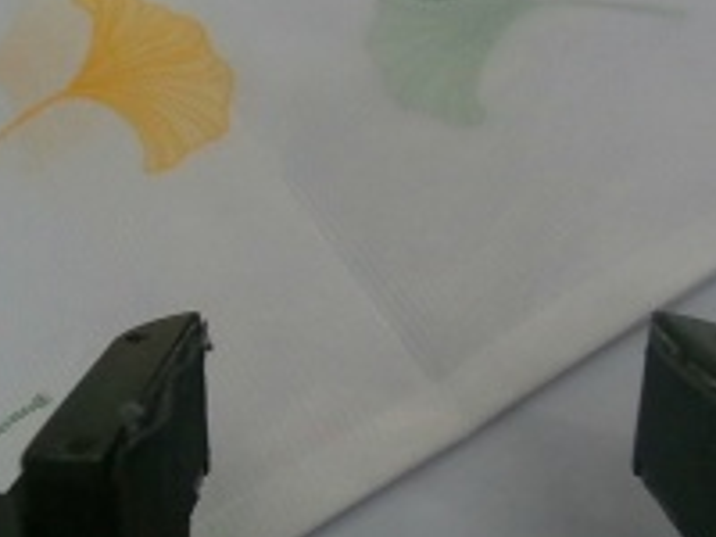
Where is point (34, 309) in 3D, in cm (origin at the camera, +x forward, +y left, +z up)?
(16.7, 7.0, -0.9)

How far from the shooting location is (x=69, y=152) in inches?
7.15

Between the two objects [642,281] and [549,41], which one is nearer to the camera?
[642,281]

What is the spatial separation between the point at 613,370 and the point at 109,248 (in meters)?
0.11

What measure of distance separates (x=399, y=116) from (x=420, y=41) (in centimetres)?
2.0

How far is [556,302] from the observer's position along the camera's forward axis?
0.506 feet

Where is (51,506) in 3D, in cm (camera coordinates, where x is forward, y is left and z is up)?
(6.7, 2.7, -2.1)

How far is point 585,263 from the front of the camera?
0.16 metres

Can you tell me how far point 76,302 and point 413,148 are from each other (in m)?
0.08

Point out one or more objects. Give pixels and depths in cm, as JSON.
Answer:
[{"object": "hem", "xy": [528, 341], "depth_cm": 15.2}]

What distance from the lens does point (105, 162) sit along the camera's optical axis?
0.588ft

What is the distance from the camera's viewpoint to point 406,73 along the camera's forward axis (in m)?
0.18

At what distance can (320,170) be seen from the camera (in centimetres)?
17.2

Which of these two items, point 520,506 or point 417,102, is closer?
point 520,506

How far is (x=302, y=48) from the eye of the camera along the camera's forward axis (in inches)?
7.29

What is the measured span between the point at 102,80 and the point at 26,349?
6.7 cm

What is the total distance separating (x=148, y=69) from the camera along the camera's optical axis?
0.19 m

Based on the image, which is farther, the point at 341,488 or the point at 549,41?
the point at 549,41
